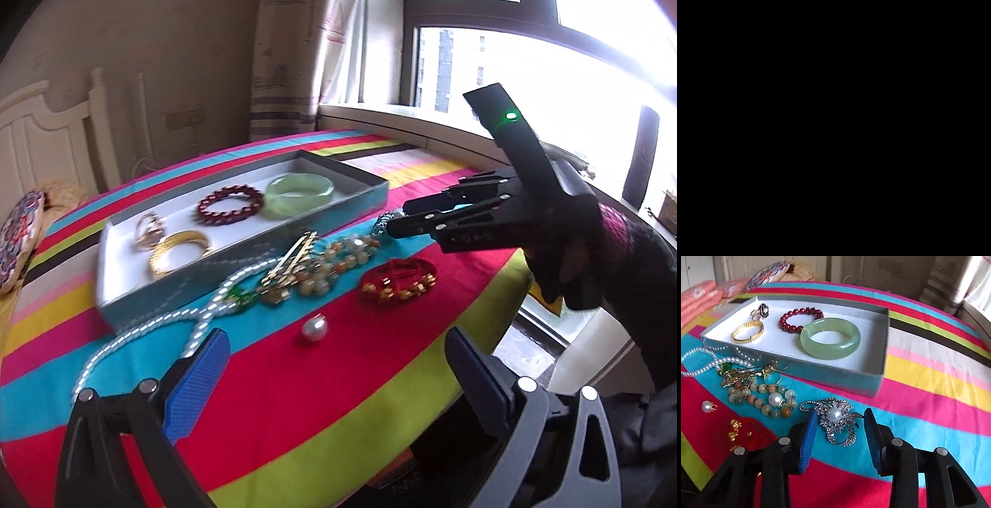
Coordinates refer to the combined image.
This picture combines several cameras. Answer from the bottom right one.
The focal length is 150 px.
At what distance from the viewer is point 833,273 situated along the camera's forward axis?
3.077 ft

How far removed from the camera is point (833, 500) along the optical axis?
0.292 ft

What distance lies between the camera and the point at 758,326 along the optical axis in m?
0.235

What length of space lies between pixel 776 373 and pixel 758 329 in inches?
4.70

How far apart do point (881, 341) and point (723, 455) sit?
24.0 centimetres

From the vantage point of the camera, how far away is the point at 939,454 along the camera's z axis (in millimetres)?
63

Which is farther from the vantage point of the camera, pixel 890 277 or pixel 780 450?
pixel 890 277

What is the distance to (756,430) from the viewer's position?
12.0 cm

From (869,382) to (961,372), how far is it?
0.179m

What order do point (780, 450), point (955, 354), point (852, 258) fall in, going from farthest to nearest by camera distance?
point (852, 258)
point (955, 354)
point (780, 450)

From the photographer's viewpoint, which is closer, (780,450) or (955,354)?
(780,450)

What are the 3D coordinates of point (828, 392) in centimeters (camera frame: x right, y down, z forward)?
(-0.7, 1.0, 15.5)

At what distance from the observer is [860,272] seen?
870 millimetres

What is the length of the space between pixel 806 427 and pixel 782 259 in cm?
144.8

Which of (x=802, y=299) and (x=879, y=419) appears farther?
(x=802, y=299)

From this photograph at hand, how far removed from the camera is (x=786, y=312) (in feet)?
0.891

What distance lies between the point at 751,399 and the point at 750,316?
0.727 ft

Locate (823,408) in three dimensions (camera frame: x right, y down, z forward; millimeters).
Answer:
(-11, 24, 136)

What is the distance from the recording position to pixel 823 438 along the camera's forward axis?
0.406 ft

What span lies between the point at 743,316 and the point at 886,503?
37.8 centimetres

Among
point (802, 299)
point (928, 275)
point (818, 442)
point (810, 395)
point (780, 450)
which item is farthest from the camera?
point (928, 275)

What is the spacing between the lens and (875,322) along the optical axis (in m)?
0.246

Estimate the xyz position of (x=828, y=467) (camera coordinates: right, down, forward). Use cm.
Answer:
(-0.6, 6.8, 10.7)
